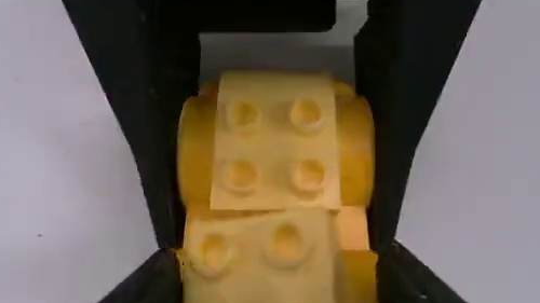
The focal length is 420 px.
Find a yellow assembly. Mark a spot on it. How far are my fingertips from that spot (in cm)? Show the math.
Where the fingertips would meet: at (280, 266), depth ≈ 9.5 cm
Yellow assembly: at (265, 266), depth ≈ 8.7 cm
Ahead = object depth - fingertip depth = 8.7 - 9.5 = -0.8 cm
Right of the fingertips ≈ -0.3 cm
Down from the fingertips ≈ -0.3 cm
Total distance = √(ahead² + right² + down²) = √((-0.8)² + (-0.3)² + (-0.3)²) = 0.9 cm
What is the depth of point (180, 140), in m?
0.108
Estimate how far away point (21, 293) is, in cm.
12.7
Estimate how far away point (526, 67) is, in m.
0.169
